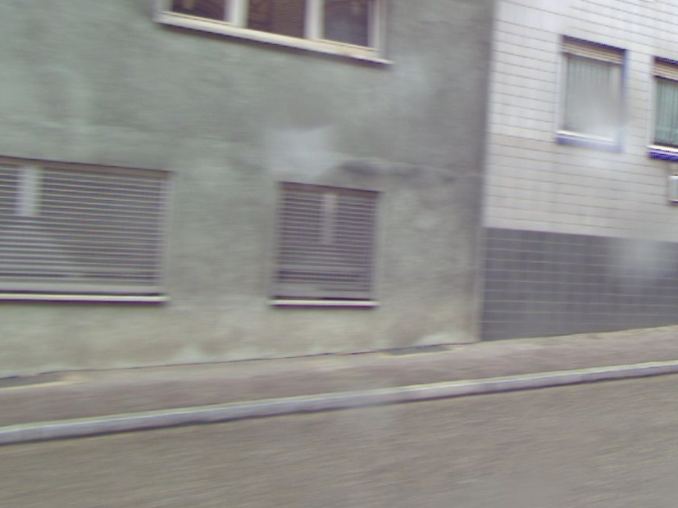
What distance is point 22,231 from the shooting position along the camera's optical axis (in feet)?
26.2

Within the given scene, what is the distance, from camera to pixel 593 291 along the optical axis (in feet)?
33.9

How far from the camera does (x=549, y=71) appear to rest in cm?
993

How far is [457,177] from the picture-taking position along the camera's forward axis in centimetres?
944

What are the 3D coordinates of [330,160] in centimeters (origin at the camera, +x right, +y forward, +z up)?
(-7, 895, 99)

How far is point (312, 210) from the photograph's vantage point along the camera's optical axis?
9.08 m

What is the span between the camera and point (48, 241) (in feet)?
26.5

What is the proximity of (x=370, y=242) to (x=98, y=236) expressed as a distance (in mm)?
2794

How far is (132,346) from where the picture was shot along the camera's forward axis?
8.29 metres

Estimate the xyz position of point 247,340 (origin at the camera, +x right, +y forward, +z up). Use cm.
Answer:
(-91, 871, -86)

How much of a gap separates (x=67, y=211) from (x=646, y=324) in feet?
23.4

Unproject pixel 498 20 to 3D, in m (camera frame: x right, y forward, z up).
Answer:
(1.95, 9.66, 2.77)

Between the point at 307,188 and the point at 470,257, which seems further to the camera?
the point at 470,257

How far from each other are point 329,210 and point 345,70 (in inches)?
59.3

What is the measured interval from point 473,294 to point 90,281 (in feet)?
13.8

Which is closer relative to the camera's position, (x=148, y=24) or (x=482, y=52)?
(x=148, y=24)

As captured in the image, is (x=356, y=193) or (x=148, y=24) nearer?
(x=148, y=24)

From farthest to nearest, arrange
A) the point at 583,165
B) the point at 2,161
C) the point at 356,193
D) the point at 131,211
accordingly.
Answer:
1. the point at 583,165
2. the point at 356,193
3. the point at 131,211
4. the point at 2,161

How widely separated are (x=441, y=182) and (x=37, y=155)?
4208mm

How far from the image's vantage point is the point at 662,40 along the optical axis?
416 inches

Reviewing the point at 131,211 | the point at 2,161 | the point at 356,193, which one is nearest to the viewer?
the point at 2,161

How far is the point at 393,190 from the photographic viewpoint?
916 cm

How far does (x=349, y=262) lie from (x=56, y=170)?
3.09 metres
